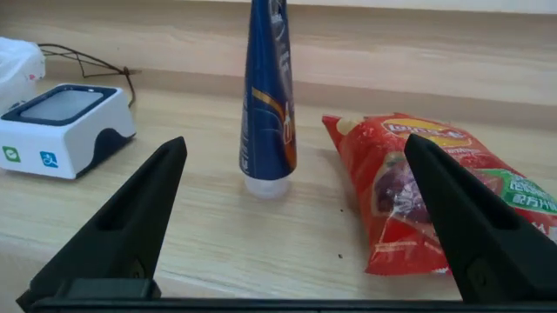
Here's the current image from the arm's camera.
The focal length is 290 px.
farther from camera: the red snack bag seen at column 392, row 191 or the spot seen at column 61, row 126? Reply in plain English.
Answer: The spot seen at column 61, row 126 is farther.
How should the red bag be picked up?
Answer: Pinch it gently, without crushing it.
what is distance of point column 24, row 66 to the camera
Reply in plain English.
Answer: Somewhere near 0.393 meters.
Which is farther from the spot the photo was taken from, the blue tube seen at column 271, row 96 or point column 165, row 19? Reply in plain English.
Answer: Point column 165, row 19 is the farther one.
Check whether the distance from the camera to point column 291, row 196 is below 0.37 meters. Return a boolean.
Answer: True
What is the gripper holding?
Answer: The gripper is open and isn't holding anything.
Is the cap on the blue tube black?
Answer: No, the blue tube's cap is white.
